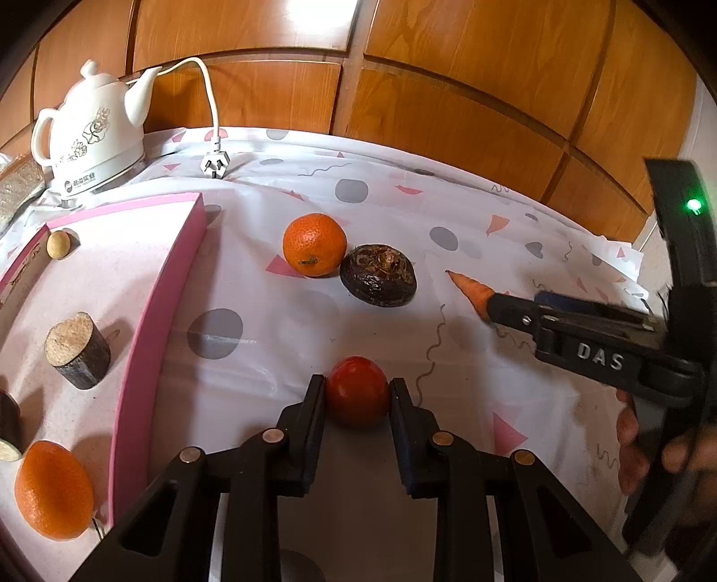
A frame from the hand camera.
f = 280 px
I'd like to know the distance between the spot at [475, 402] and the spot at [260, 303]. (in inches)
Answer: 5.1
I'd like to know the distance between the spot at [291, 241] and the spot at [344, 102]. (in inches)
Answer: 11.7
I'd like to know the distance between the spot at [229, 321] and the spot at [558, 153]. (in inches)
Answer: 20.9
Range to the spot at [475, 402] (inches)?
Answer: 5.3
